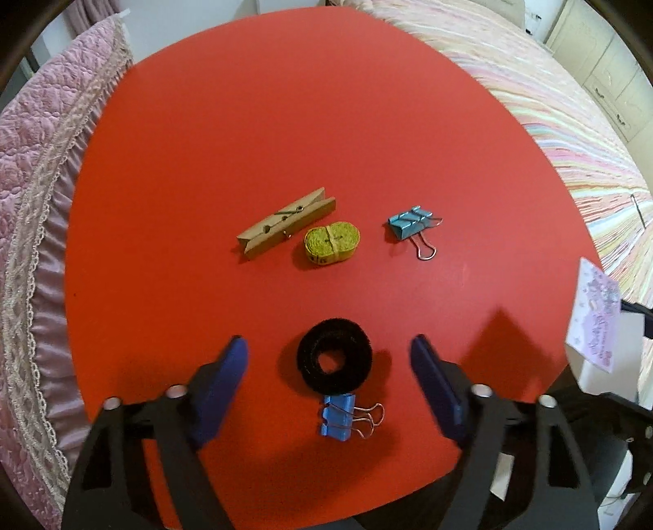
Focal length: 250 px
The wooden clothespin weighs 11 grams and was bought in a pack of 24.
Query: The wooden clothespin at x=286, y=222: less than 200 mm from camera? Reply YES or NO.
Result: YES
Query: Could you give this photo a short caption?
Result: A few small household items rest on a round red surface in front of a robot gripper.
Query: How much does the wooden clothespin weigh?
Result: The wooden clothespin weighs 11 grams.
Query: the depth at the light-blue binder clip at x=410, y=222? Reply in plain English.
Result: The camera is separated from the light-blue binder clip at x=410, y=222 by 142 mm.
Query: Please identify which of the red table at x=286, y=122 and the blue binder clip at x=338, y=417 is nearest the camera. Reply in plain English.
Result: In the comparison between the red table at x=286, y=122 and the blue binder clip at x=338, y=417, the closer to the camera is the blue binder clip.
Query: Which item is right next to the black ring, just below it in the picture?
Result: A blue binder clip
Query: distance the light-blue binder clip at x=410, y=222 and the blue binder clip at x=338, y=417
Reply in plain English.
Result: The estimated distance from the blue binder clip at x=338, y=417 to the light-blue binder clip at x=410, y=222 is 117 mm.
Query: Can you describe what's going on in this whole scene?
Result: A gripper with dark blue-tipped fingers reaches over a red tabletop holding a wooden clothespin, a yellow-green bundle, a black ring and two blue binder clips. A pink quilted fabric with lace trim is on the left, and a colourful striped cover is on the right. Pale cabinets or drawers show in the top right corner.
